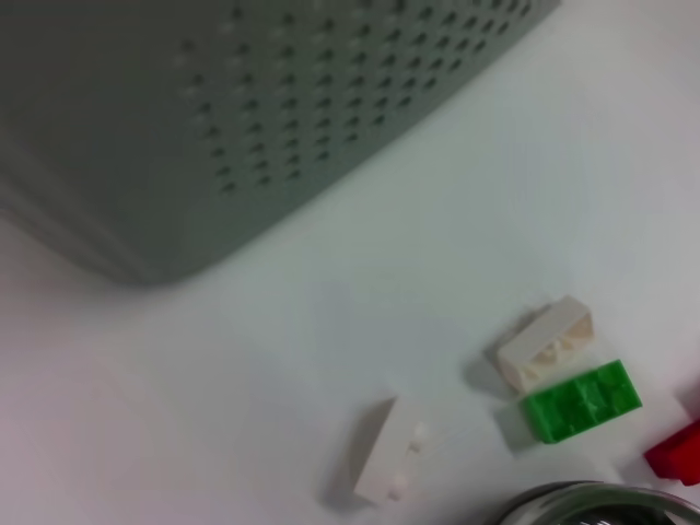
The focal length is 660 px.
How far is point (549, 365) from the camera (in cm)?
21.9
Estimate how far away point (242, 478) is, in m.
0.211
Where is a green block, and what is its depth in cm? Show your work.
Pixel: (582, 401)
Edges: (527, 424), (631, 383)
Span in pixels = √((631 - 527)² + (424 - 383)²) = 112 px
Real span ≈ 3.5 cm
Depth = focal length × real span / span in pixels = 660 × 3.5 / 112 = 20.6 cm
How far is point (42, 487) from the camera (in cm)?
20.8
